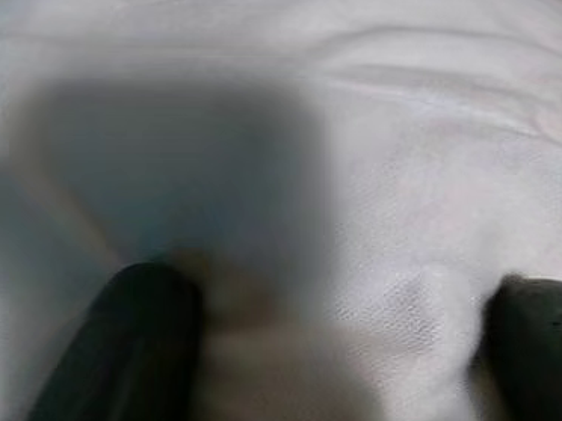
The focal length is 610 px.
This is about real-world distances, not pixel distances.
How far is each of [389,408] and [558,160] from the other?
53 millimetres

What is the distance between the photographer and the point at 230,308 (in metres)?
0.092

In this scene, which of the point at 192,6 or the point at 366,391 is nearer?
the point at 366,391

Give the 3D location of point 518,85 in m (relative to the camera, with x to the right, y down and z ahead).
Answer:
(0.046, -0.024, 0.117)

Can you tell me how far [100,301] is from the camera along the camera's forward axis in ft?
0.286

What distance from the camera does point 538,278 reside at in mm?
99

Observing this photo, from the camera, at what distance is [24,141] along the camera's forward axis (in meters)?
0.099

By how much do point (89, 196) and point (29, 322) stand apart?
0.022 metres

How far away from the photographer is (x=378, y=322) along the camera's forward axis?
8.3cm

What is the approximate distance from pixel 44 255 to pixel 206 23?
0.047 m

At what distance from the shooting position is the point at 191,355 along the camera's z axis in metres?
0.087

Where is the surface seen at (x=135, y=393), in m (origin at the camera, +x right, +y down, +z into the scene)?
(-0.017, 0.021, 0.070)

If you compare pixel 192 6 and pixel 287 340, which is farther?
pixel 192 6

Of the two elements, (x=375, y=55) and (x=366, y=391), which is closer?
(x=366, y=391)

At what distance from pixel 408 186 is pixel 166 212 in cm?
3.7

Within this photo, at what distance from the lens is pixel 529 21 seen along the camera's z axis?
144mm

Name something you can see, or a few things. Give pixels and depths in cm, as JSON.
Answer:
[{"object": "white garment", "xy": [314, 142], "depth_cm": 9.1}]

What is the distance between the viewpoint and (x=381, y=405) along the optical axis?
3.19 inches
